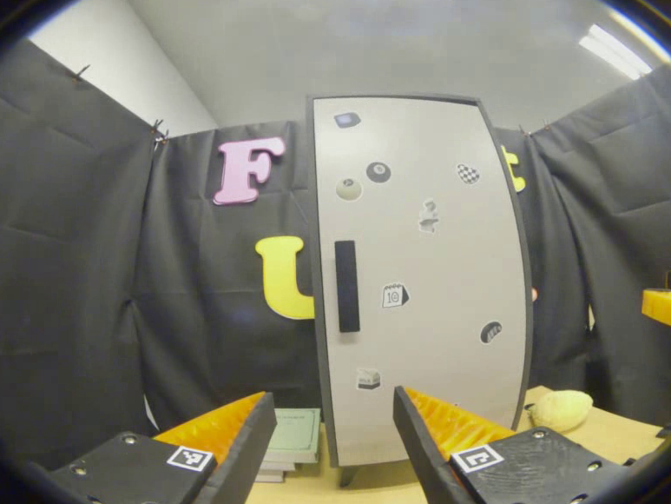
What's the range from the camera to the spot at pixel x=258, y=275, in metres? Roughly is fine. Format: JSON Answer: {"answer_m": 0.93}
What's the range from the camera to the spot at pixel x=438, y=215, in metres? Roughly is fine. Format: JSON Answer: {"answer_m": 0.47}
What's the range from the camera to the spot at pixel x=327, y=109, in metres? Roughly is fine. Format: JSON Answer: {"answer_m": 0.52}
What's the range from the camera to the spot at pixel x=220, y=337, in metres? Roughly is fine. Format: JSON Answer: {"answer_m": 0.87}
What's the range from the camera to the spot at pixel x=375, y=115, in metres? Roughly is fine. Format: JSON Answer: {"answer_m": 0.51}
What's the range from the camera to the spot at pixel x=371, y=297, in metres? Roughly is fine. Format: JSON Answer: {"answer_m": 0.44}
